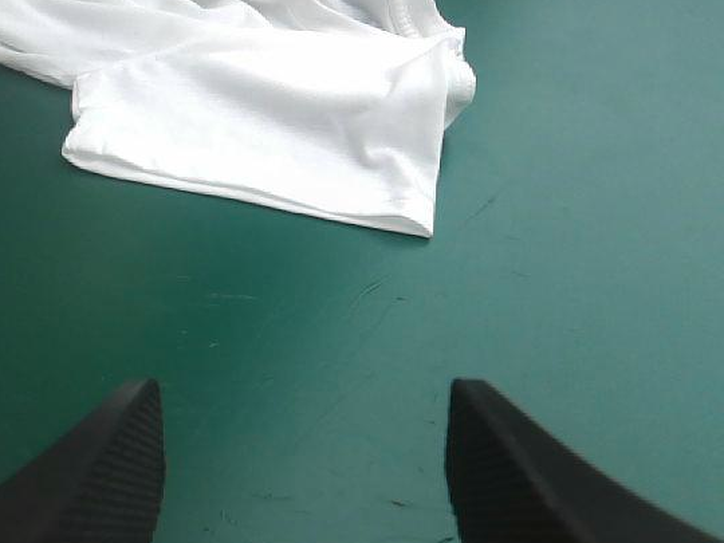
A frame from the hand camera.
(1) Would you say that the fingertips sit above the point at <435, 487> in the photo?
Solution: Yes.
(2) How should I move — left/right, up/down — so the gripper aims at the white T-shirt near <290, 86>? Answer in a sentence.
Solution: To face the white T-shirt near <290, 86> head-on, the hand should translate 0.4 centimetres left and 3.0 centimetres up.
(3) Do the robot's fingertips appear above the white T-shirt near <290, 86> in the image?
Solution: No.
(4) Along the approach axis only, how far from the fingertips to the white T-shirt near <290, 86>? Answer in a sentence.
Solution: The remaining forward travel before the fingers are even with the white T-shirt near <290, 86> is 26.5 centimetres.
